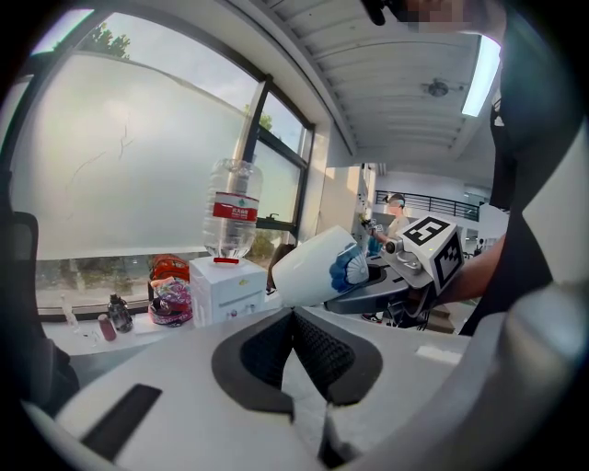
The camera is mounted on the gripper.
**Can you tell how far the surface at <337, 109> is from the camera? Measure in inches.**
57.1

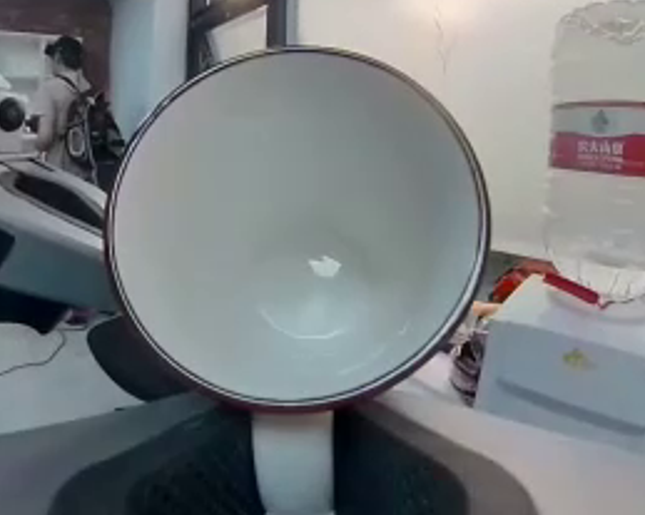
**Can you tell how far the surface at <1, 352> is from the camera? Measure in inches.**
65.0

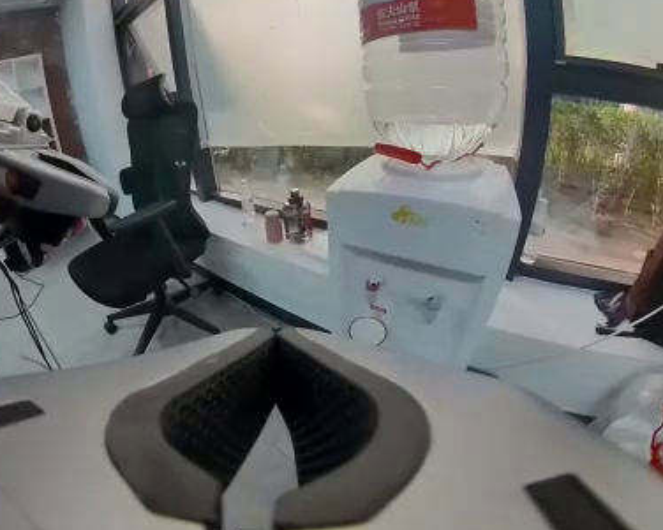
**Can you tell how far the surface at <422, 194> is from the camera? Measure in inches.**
15.1

